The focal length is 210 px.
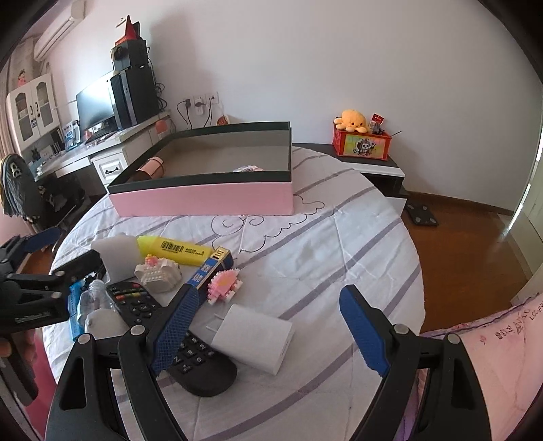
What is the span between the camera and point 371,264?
0.190 metres

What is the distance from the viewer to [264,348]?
0.410 ft

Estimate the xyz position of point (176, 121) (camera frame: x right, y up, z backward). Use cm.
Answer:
(-63.8, 77.5, -121.6)

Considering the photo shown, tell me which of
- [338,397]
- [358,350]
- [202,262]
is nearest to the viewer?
[338,397]

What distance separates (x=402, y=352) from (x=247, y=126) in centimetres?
44.4

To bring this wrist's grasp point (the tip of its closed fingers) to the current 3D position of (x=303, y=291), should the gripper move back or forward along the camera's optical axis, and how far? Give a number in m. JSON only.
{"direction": "forward", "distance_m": 0.047}

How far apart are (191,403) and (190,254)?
145 millimetres

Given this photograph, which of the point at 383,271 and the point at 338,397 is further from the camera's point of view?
the point at 383,271

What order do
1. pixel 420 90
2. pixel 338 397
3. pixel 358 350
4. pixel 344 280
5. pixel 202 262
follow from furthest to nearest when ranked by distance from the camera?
1. pixel 420 90
2. pixel 202 262
3. pixel 344 280
4. pixel 358 350
5. pixel 338 397

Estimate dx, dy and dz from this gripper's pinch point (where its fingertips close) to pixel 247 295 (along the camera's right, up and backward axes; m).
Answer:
(-0.019, -0.019, -0.050)

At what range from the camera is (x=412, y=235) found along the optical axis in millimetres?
1172

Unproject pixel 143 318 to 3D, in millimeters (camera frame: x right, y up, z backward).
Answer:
(-103, -71, -140)

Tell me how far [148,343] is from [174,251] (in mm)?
159

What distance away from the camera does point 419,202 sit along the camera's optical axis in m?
1.400

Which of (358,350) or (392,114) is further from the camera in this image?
(392,114)

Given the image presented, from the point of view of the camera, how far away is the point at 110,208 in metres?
0.307

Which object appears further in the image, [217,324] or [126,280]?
[126,280]

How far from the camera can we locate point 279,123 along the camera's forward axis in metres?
0.389

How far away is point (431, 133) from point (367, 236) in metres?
1.550

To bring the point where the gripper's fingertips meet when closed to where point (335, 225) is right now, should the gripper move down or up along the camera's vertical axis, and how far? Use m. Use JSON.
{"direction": "up", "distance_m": 0.045}

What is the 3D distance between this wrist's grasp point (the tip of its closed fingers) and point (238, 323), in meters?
0.038

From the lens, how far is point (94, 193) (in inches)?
68.67

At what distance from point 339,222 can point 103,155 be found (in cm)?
123.3

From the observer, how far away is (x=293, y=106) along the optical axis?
3.687 ft

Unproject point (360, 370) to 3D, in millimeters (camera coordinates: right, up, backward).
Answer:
(69, -102, -120)

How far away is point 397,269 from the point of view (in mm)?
182

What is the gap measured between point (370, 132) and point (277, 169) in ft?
3.326
